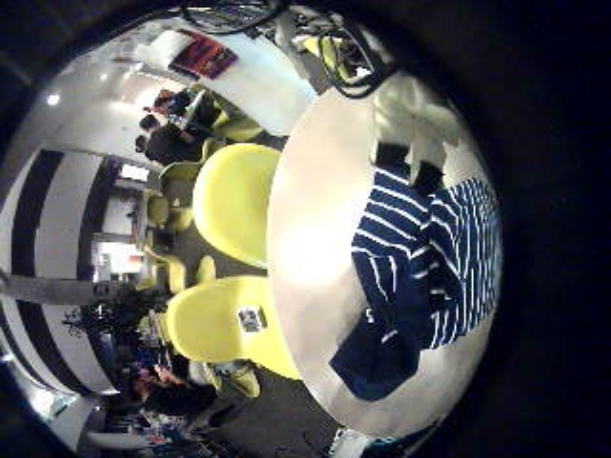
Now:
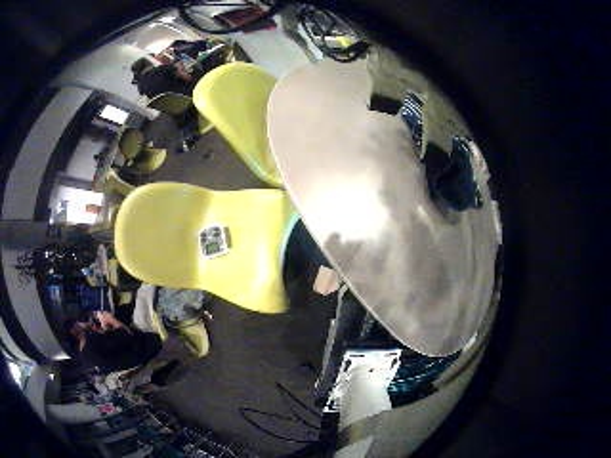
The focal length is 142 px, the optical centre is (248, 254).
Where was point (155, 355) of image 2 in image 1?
[212, 402]
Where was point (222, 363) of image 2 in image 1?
[272, 404]
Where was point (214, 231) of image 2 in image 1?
[250, 315]
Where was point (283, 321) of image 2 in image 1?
hidden
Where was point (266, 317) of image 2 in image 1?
hidden
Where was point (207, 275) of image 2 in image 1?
[249, 348]
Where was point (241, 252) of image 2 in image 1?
[275, 332]
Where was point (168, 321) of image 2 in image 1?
[221, 373]
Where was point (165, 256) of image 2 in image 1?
[212, 339]
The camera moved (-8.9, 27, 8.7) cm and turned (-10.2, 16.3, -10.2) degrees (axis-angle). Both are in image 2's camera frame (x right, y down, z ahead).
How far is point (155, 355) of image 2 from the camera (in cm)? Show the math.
In image 1: (212, 402)
Lens distortion: too large to triangulate
Depth ≈ 74.0 cm
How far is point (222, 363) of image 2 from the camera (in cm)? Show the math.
In image 1: (272, 404)
Lens distortion: too large to triangulate
Depth ≈ 116.8 cm
